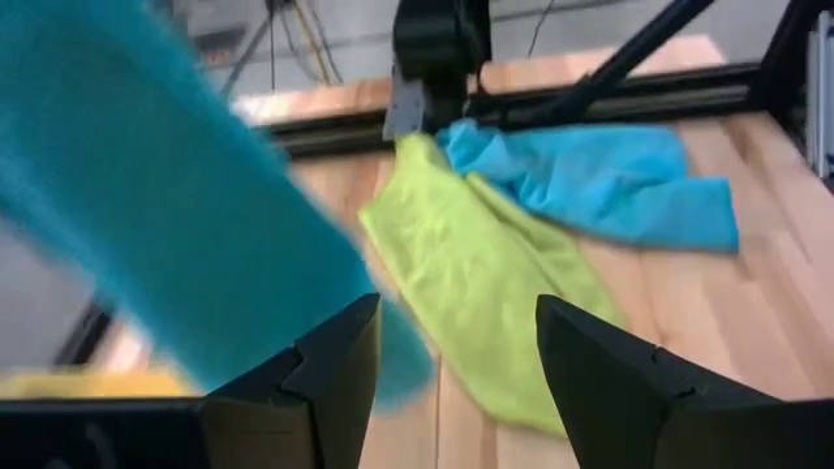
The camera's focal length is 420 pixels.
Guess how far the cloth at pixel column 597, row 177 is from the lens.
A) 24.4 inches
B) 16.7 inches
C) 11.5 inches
B)
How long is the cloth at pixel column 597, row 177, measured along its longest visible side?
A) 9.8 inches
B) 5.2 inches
A)
